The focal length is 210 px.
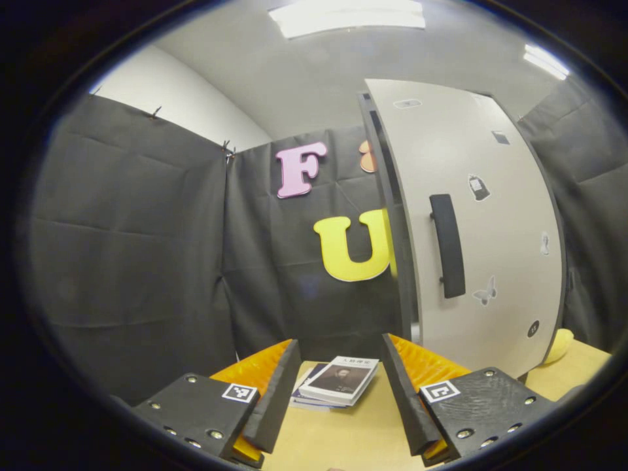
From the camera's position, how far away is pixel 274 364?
0.357 ft

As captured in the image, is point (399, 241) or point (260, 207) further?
point (260, 207)

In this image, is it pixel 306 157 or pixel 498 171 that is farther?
pixel 306 157

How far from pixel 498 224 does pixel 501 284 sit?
0.422 feet

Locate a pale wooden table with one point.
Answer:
(347, 439)

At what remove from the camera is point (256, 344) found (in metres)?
0.95

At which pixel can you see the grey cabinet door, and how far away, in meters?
(484, 222), 0.283 meters

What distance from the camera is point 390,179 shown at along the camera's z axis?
1.280 feet

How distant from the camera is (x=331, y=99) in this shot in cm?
209.0

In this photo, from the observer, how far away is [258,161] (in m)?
1.23

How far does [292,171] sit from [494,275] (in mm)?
1096

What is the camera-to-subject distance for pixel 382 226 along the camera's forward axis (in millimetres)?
895

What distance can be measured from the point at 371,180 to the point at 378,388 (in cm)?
105.2

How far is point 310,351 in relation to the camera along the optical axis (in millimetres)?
895

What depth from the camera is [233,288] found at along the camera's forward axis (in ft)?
3.38

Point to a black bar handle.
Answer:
[448, 245]

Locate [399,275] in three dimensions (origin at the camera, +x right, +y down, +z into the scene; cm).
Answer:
(15.6, 8.4, 35.6)

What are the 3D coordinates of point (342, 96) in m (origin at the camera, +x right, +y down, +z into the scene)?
(0.288, -1.954, 2.025)

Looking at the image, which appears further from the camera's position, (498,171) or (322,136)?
(322,136)

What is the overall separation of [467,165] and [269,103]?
2.64m
